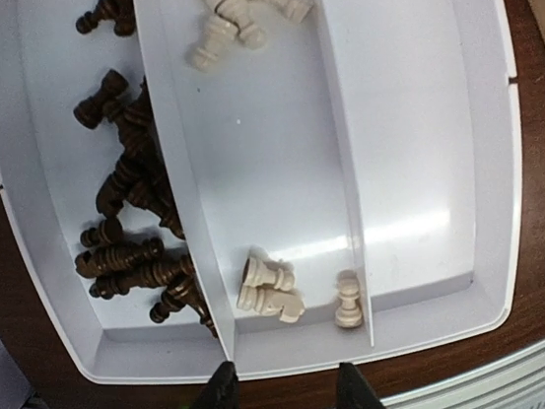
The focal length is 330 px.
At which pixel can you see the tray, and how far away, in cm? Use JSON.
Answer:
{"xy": [498, 156], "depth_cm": 13.9}

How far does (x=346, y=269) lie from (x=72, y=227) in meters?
0.170

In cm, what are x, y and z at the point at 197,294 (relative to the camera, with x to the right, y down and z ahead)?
(-4.3, 5.1, 18.0)

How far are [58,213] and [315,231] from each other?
16.0 centimetres

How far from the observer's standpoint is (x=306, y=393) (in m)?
0.220

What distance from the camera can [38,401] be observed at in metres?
0.274

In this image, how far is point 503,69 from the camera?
11.7cm

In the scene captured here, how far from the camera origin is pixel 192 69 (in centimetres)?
15.7

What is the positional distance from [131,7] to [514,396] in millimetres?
424

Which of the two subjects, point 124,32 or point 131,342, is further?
point 131,342

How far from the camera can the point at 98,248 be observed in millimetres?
180

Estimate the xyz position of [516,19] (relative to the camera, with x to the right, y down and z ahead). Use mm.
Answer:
(146, -112, 140)

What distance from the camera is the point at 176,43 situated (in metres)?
0.153

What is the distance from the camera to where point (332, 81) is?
15.2cm

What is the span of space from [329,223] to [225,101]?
8.5 cm

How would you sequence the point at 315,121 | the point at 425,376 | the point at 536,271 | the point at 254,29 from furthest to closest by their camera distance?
the point at 425,376 > the point at 536,271 > the point at 315,121 > the point at 254,29

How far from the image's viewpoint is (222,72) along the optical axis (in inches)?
6.19

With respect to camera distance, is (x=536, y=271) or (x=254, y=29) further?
(x=536, y=271)
